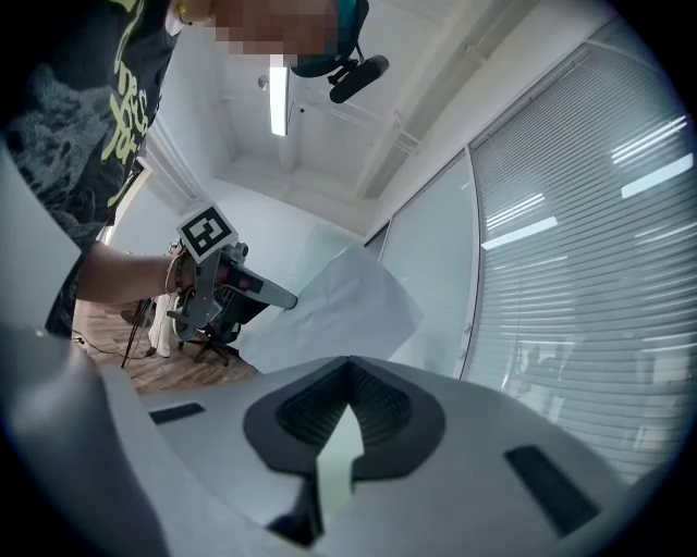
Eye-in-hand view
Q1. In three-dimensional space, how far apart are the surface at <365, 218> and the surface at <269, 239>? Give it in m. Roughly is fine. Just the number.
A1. 1.5

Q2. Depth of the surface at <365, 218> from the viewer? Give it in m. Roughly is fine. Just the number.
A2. 2.6

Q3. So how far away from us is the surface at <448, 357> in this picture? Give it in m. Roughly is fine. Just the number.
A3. 0.5

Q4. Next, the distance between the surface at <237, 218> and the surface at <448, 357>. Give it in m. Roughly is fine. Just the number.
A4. 2.9

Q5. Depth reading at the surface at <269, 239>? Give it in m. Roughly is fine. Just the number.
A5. 2.2

